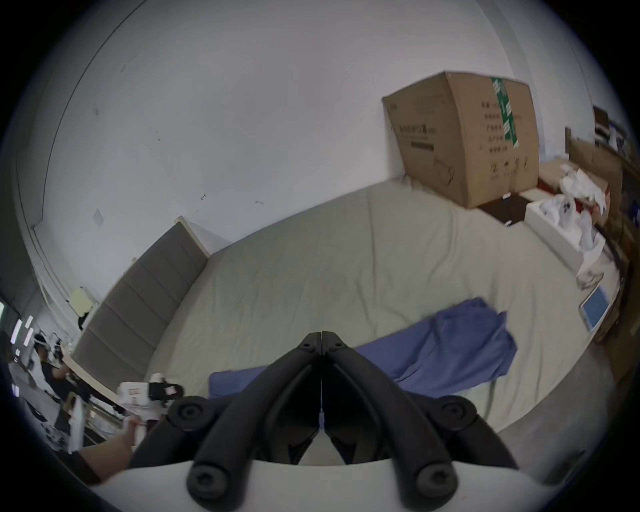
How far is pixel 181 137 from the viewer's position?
82.8 cm

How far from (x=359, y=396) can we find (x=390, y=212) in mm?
761

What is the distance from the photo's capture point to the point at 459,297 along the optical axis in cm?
34.0

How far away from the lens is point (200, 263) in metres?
1.173

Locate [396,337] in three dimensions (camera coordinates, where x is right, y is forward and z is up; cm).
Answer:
(15.4, 34.1, -16.3)

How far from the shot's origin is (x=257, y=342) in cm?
46.9

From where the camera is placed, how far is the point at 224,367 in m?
0.432

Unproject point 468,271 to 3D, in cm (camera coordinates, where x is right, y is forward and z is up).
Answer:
(36.7, 37.5, -3.8)

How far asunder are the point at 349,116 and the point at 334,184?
41.4 cm

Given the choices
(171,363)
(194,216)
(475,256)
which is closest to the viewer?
(475,256)

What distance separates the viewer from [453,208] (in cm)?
58.7

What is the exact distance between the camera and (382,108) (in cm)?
82.0

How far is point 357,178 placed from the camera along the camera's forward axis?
106.6 cm

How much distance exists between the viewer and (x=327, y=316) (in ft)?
1.491

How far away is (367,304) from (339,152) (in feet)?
2.927

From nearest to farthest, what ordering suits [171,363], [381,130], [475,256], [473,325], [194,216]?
[473,325]
[475,256]
[171,363]
[381,130]
[194,216]

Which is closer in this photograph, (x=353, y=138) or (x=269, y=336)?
(x=269, y=336)

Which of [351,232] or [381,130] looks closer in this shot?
[351,232]

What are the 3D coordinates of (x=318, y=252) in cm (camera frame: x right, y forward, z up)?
(-0.4, 70.0, 1.4)

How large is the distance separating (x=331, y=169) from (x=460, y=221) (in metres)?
0.763

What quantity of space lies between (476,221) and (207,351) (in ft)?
3.277

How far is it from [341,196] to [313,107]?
55.2cm

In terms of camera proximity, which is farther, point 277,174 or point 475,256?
point 277,174
